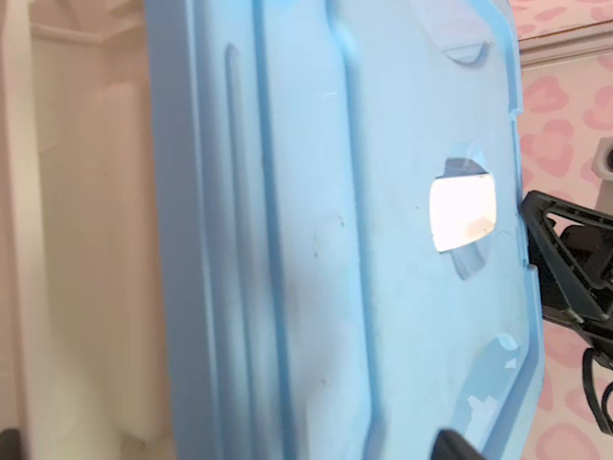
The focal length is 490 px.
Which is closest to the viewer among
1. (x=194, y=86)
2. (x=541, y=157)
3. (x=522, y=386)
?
(x=194, y=86)

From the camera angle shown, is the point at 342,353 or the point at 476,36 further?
the point at 476,36

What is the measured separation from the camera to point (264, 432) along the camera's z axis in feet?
0.300

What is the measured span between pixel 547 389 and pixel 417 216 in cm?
70.1

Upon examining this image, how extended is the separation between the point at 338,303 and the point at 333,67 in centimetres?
5.4

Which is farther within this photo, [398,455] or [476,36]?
[476,36]

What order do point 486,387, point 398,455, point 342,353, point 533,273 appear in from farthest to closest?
point 533,273 → point 486,387 → point 398,455 → point 342,353

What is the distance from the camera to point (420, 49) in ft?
0.597

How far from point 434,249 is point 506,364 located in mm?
139

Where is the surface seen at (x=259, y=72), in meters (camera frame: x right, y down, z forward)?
(-0.010, -0.029, 0.093)

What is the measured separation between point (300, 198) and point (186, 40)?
0.041 metres

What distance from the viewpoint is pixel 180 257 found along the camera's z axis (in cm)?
7.8

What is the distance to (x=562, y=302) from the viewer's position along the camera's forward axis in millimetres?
377

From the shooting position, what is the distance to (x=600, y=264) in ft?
1.175

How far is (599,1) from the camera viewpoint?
2.173 feet

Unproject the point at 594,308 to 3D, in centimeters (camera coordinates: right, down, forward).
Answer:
(17.6, 4.4, 35.0)

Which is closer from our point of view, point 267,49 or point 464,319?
point 267,49

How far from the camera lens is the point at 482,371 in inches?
9.78

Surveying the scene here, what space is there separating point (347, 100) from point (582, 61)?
75.6cm

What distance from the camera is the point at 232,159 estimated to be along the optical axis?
0.084m

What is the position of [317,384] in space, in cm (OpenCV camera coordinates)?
(0.1, 3.1, 11.2)

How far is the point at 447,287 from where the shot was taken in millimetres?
204
